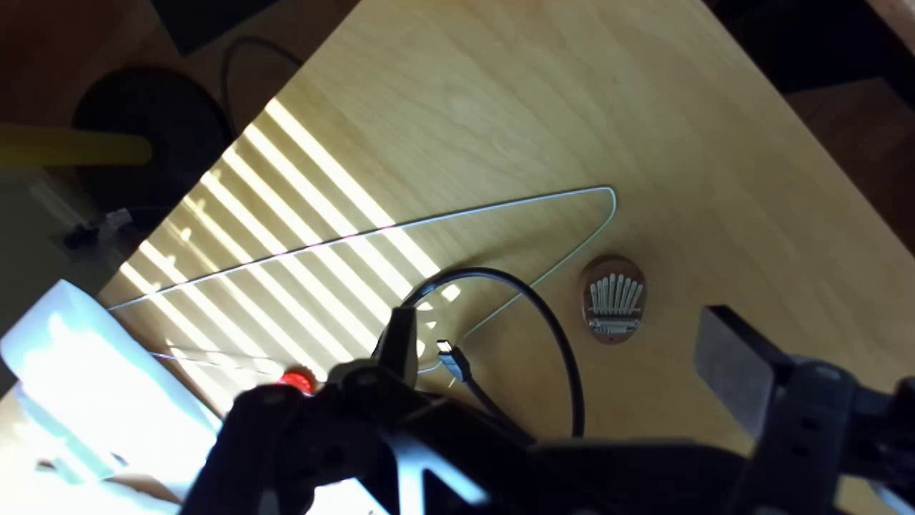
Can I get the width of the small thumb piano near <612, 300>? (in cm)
4.9 cm
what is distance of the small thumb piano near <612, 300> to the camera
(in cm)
40.3 cm
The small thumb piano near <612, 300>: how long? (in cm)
7.1 cm
